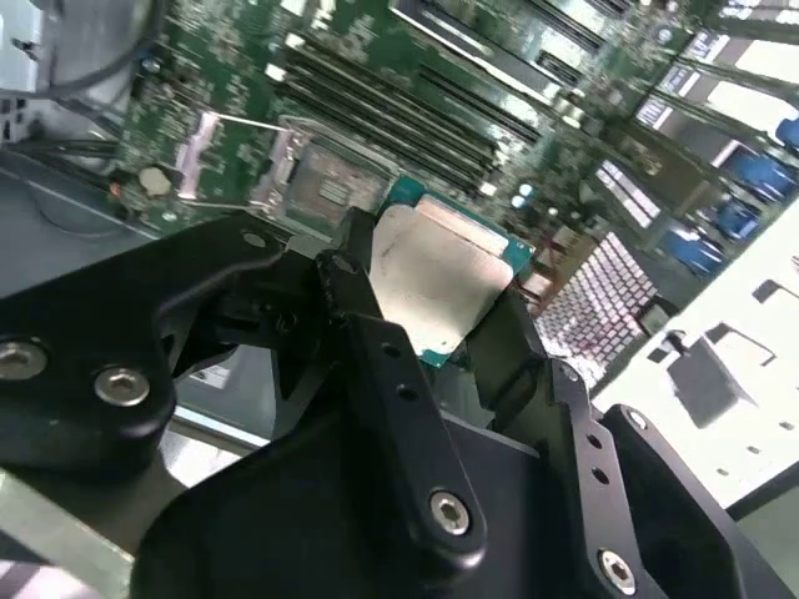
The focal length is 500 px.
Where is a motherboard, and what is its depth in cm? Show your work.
Location: (287, 111)
Endpoints: (127, 121), (624, 121)
Apparent size = 624 - 127 = 497 px
Physical size ≈ 32.3 cm
Distance = focal length · physical size / apparent size = 500 · 32.3 / 497 = 32.5 cm
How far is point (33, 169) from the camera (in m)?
0.350
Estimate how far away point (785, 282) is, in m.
0.382
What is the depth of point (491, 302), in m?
0.149
